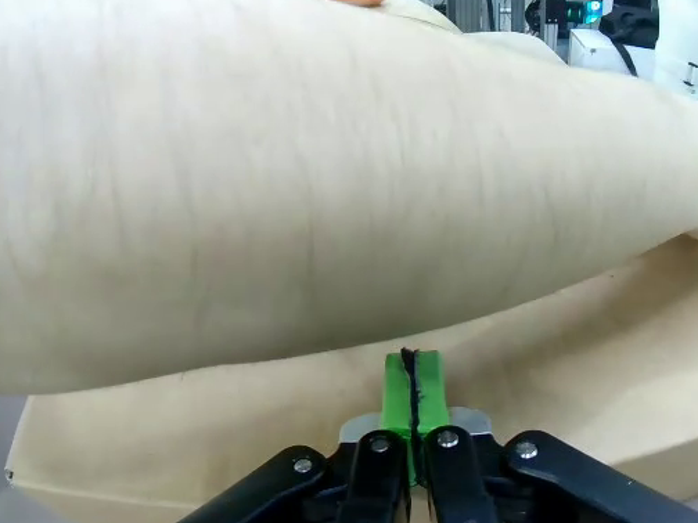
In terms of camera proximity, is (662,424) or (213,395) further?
(213,395)

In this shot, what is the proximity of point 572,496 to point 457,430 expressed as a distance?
30mm

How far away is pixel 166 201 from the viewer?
8.5cm

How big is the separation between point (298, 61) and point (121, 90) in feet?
0.12

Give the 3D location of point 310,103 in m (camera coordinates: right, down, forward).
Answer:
(-0.008, -0.031, 0.095)

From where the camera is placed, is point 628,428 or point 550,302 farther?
point 550,302

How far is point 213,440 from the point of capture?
0.539ft

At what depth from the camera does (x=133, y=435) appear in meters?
0.17

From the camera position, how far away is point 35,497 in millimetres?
159

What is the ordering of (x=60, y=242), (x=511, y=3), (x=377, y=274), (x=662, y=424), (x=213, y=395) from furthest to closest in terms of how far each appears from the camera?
(x=511, y=3)
(x=213, y=395)
(x=662, y=424)
(x=377, y=274)
(x=60, y=242)

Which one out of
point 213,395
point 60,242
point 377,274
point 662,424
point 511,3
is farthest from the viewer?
point 511,3

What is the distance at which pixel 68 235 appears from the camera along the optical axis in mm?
80

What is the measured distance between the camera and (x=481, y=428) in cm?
11.1

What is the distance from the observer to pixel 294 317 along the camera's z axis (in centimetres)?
10.7

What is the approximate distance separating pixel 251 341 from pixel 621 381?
0.13m

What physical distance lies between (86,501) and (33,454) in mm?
32

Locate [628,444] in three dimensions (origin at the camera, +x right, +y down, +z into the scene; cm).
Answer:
(9.3, 6.3, 14.3)

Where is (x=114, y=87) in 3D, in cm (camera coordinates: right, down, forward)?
(-4.3, -3.1, 8.1)

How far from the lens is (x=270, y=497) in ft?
0.30

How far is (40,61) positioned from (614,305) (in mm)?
205

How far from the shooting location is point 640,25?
1665mm

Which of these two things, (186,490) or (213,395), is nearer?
(186,490)

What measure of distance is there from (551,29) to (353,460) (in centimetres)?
227.5
